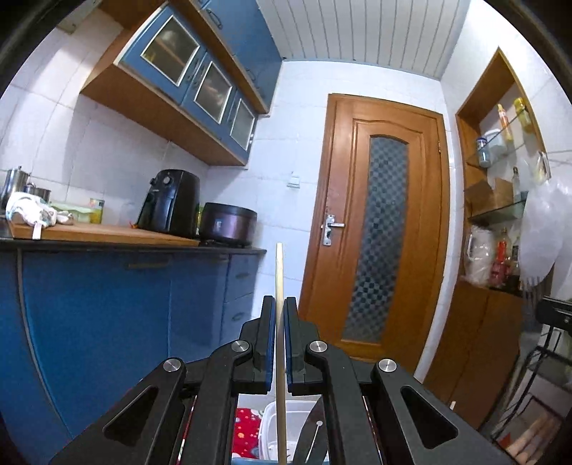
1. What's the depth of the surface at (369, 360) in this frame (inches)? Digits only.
45.5
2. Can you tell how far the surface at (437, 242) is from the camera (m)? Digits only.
1.093
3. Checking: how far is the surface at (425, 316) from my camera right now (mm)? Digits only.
1088
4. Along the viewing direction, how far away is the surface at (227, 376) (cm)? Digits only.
6.2
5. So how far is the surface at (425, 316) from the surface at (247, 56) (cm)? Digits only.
186.3
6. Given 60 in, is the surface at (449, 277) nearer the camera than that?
yes
